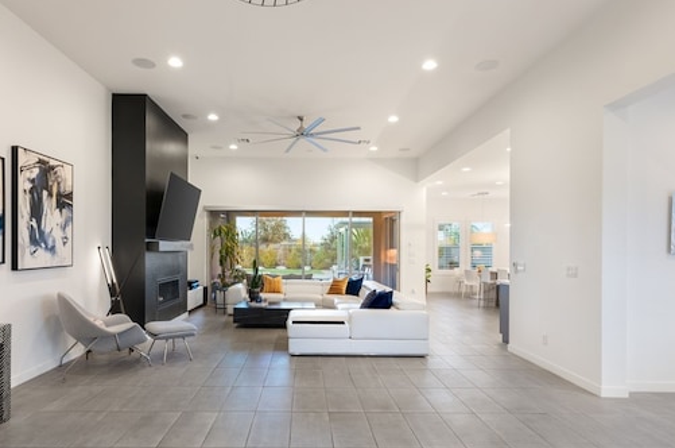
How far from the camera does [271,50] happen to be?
4.56 metres

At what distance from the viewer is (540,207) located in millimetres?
4983

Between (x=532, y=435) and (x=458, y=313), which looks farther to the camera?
(x=458, y=313)

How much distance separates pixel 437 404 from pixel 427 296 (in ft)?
28.2

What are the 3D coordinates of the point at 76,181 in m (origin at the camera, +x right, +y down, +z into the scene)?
(-3.22, -0.52, 4.81)

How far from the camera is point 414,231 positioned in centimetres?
1017

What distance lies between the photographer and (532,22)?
4168 millimetres

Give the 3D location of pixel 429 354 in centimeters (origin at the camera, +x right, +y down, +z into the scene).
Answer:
(117, 170, 539)

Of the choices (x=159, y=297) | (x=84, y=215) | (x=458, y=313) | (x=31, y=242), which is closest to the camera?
(x=31, y=242)

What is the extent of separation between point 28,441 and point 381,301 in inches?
154

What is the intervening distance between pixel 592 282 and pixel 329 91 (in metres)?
3.89

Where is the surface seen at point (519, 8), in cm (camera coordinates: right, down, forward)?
(161, -192, 393)

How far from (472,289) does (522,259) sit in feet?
24.9

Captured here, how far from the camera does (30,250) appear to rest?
387cm

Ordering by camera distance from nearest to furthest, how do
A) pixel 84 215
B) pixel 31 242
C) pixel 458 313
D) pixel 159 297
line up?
pixel 31 242 < pixel 84 215 < pixel 159 297 < pixel 458 313

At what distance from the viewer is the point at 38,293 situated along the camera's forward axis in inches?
160

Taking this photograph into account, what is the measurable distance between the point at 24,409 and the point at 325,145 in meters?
6.82

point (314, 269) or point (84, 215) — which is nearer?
point (84, 215)

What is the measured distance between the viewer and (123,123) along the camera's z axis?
5.72 metres

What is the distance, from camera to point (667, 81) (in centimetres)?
347

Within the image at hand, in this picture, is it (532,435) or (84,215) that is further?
(84,215)

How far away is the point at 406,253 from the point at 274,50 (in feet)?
21.7

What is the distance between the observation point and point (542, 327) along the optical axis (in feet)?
16.1
